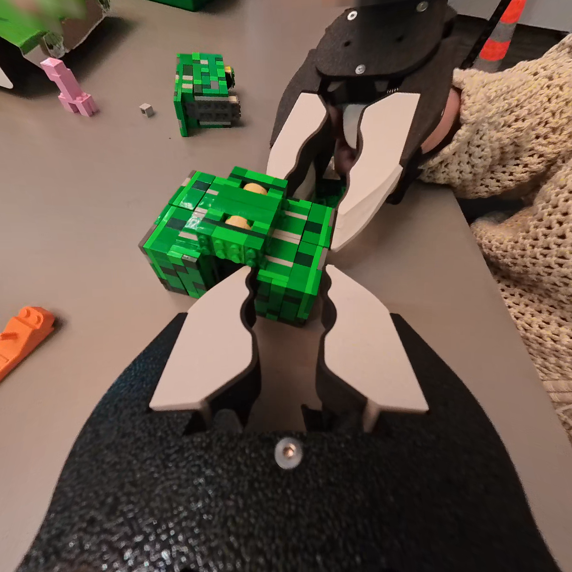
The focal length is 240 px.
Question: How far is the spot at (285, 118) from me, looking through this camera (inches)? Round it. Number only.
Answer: 6

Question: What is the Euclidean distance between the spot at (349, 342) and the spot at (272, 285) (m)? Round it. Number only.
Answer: 0.05

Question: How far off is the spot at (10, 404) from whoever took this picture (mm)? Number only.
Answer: 127

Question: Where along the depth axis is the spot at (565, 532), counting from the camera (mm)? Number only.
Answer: 125

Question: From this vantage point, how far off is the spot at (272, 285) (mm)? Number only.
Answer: 124

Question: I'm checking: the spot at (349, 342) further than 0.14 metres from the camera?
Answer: no

